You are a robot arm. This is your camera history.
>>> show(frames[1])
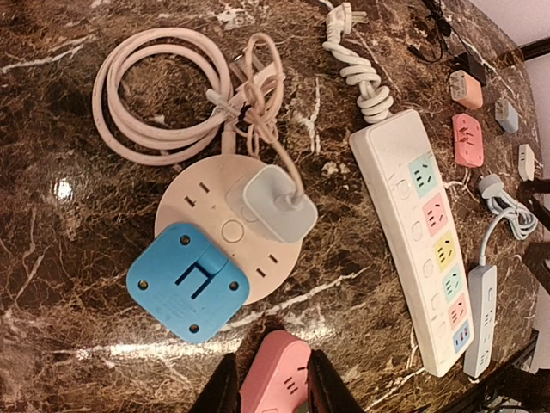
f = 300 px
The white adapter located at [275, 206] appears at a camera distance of 15.2 cm.
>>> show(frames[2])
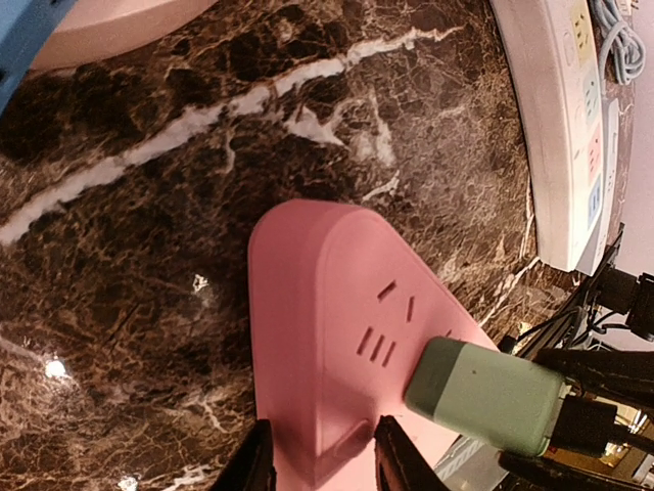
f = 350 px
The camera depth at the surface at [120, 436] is 9.1 cm.
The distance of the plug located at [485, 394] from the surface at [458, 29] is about 13.5 cm.
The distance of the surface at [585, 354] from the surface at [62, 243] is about 13.4 cm.
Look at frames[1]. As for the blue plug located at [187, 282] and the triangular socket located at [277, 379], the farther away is the triangular socket.
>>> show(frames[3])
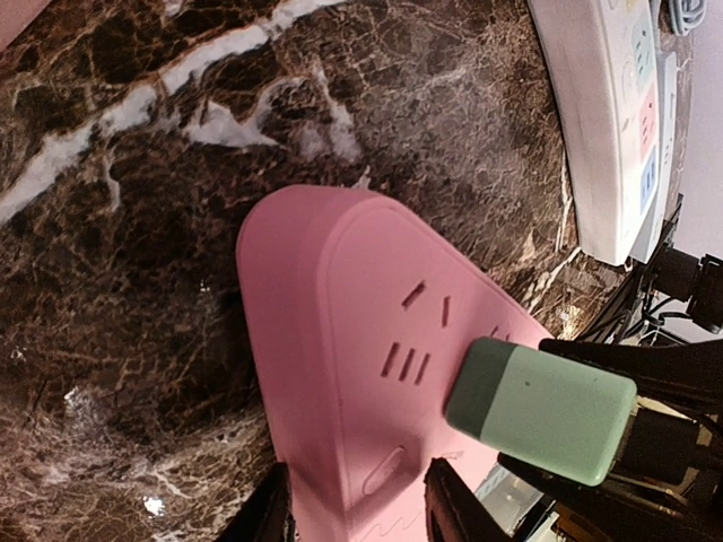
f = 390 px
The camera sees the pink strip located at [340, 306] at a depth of 6.5 cm.
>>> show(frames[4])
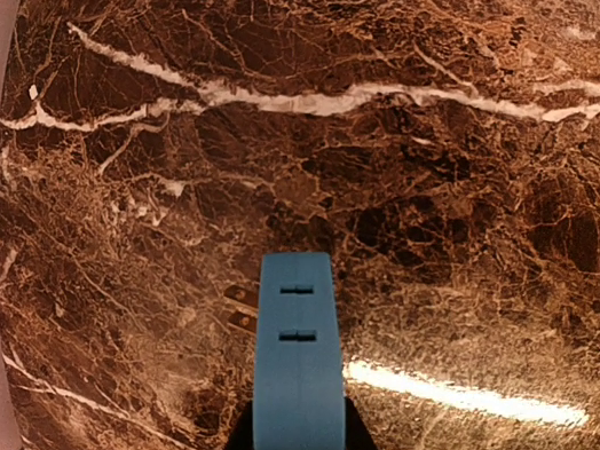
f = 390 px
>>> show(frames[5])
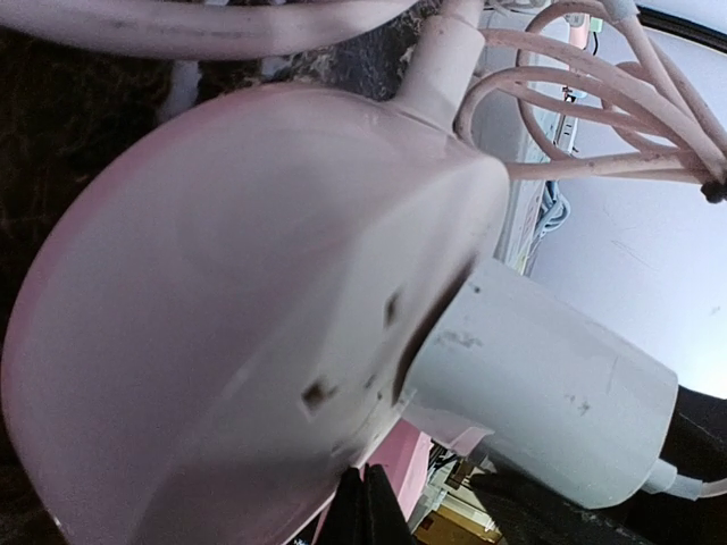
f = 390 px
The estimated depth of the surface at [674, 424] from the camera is 6.1 cm.
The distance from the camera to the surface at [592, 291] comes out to 66.0 cm.
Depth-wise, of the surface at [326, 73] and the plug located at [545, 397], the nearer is the plug located at [545, 397].
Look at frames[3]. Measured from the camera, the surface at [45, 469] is 7.1 cm away.
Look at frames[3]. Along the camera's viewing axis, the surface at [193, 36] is 6.2 cm out.
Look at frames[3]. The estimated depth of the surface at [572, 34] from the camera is 10.5 cm.
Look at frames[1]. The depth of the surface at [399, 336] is 27.7 cm.
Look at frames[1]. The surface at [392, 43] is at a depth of 28.2 cm.
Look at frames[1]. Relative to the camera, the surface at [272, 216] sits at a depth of 15.1 cm.
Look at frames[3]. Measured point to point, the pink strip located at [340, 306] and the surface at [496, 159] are 9.6 cm apart.
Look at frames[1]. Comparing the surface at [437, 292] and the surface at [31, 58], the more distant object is the surface at [437, 292].
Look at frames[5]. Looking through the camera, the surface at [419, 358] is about 6.2 cm away.
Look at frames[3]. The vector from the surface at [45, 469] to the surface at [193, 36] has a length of 11.0 cm.
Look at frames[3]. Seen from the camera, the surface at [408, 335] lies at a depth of 7.8 cm.
